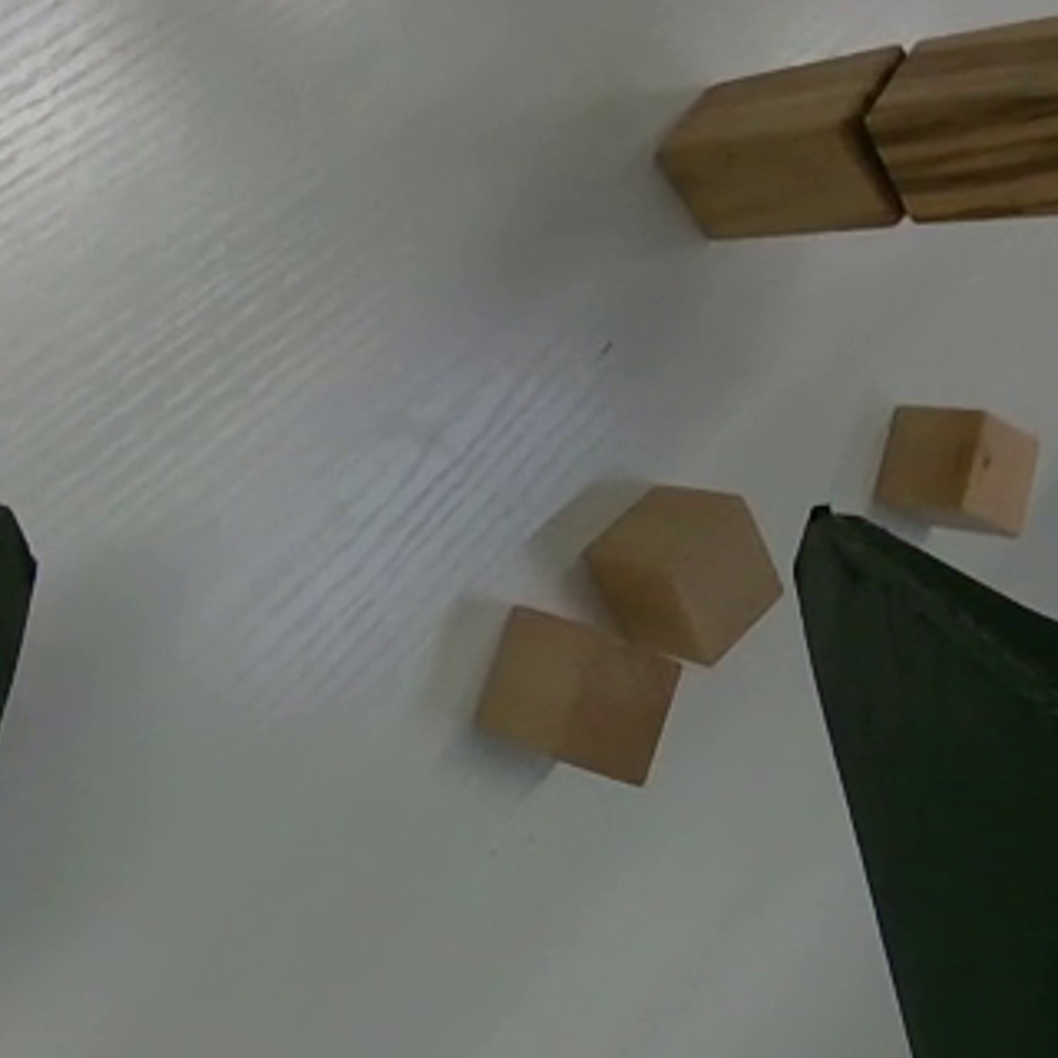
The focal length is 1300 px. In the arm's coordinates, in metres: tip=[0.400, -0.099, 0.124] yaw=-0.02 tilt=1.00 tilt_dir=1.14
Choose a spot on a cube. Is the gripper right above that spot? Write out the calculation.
Cube: at (686, 573)
Spot straight below the gripper: (108, 489)
Offset right in the picture ≈ 0.125 m
Offset up in the picture ≈ -0.023 m
Picture right, in the arm's axes = (cos(yaw), sin(yaw)) = (cos(-0.02), sin(-0.02)) = (1.000, -0.020)
Picture up, in the arm's axes = (-sin(yaw), cos(yaw)) = (0.020, 1.000)
Move = offset right × picture right + offset up × picture up = 0.125 × (1.000, -0.020) + (-0.023) × (0.020, 1.000) = (0.125, -0.025) m
Target = tip + move = (0.400, -0.099) + (0.125, -0.025) = (0.525, -0.124) m
Distance to move = √(0.125² + (-0.025)²) = 0.127 m
Lined up (within 0.02 m)? 0.127 ≥ 0.02, so no
